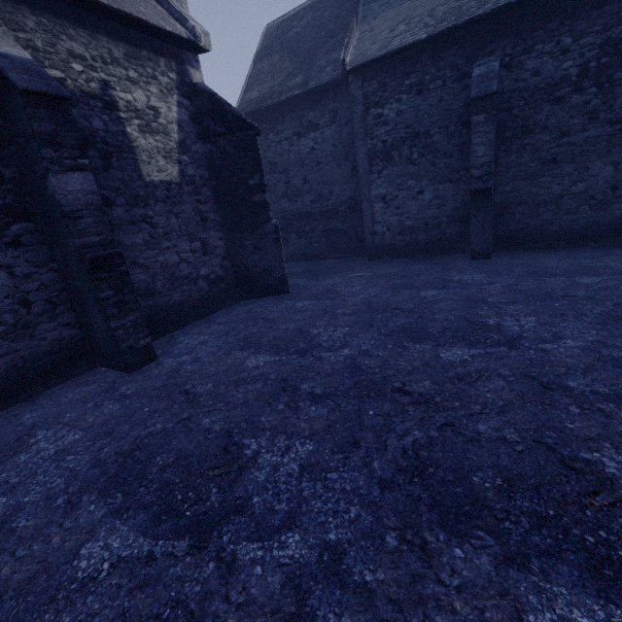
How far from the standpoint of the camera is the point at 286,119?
13.9 meters

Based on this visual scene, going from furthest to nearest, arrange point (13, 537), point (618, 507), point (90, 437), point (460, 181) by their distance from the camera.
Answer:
point (460, 181) → point (90, 437) → point (13, 537) → point (618, 507)

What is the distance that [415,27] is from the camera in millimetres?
10000

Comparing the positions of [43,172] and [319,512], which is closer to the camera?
[319,512]

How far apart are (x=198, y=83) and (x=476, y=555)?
10612 millimetres

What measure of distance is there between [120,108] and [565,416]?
953 cm

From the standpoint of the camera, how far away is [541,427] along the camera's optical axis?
315 cm

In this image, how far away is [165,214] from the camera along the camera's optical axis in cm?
783

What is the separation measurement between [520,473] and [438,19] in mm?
12653

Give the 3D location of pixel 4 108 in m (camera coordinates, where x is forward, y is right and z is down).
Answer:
(5.03, -4.96, -3.28)

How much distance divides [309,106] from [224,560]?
15.1m

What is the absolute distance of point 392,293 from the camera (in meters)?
8.27

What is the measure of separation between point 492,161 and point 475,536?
10317 millimetres

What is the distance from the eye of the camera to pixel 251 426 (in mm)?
3898

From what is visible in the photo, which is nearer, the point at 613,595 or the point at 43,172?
the point at 613,595

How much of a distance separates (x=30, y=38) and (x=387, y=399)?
8600 mm

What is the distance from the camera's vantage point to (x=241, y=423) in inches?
157

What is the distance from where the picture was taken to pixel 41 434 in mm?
4465

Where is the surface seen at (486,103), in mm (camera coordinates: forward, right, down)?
(9039, 5099, -6031)

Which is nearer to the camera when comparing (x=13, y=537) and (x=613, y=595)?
(x=613, y=595)

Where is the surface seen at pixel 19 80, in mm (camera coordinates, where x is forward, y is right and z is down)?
(4664, -4365, -3462)

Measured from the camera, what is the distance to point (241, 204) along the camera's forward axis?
30.2ft

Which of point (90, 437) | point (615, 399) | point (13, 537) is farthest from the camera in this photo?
point (90, 437)
